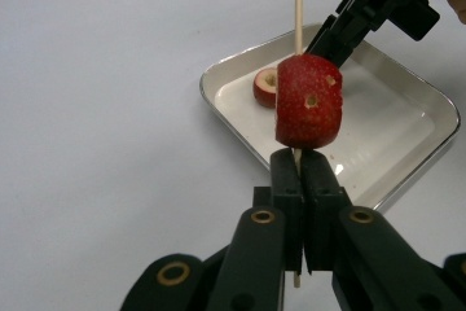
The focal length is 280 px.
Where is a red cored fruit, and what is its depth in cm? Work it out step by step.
Location: (310, 97)
Opposite edges: (309, 55), (309, 148)
Size in pixels = 148 - 55 = 93 px
Actual size: about 3.1 cm
Distance from the camera = focal length * actual size / size in pixels = 280 * 3.1 / 93 = 9.3 cm
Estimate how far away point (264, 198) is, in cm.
8.6
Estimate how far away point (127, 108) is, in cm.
20.3
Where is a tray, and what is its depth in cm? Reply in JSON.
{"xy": [400, 122], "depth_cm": 21.5}
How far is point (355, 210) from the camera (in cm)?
7.2
